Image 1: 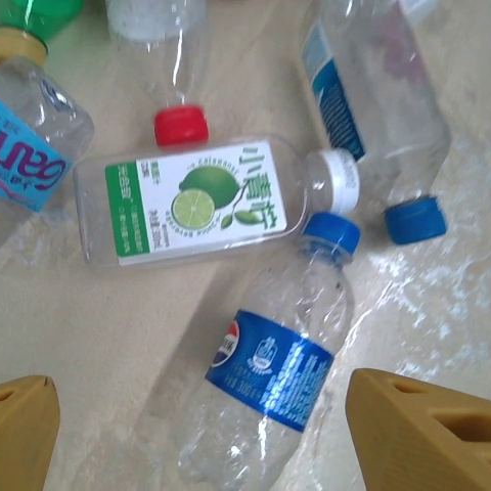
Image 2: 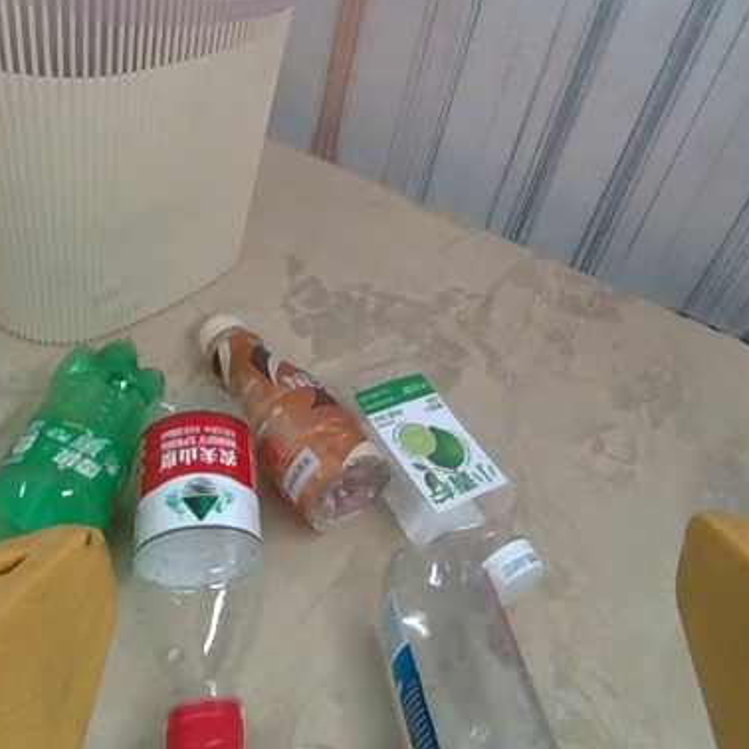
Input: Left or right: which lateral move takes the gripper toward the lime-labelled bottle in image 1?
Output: left
